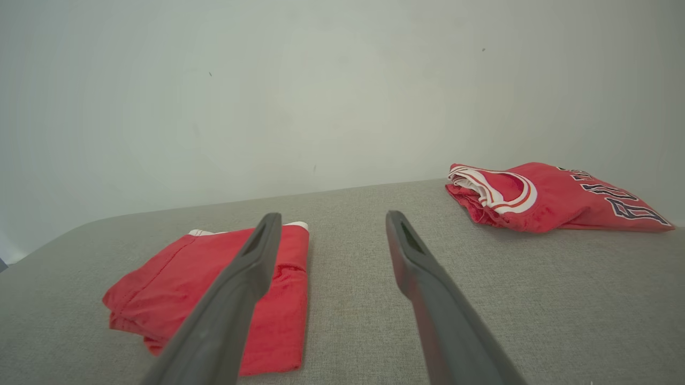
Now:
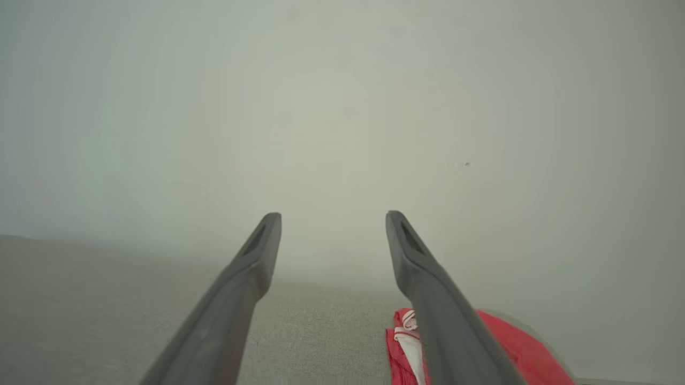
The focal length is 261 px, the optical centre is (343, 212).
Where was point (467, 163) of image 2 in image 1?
[486, 46]
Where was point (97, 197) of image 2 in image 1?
[179, 166]
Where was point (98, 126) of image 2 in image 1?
[168, 103]
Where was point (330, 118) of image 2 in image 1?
[357, 39]
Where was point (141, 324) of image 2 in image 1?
[262, 217]
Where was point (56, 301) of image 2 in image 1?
[193, 221]
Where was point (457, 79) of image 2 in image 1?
out of view
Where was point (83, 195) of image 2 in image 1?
[168, 168]
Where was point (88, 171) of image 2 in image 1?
[167, 146]
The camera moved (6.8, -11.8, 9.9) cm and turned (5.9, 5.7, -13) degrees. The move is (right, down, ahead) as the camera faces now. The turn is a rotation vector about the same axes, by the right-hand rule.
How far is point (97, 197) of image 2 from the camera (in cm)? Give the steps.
Same point in image 1: (179, 166)
Lens distortion: too large to triangulate
Estimated depth ≈ 53.5 cm
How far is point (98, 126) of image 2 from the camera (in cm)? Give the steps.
Same point in image 1: (168, 103)
Lens distortion: too large to triangulate
Estimated depth ≈ 48.2 cm
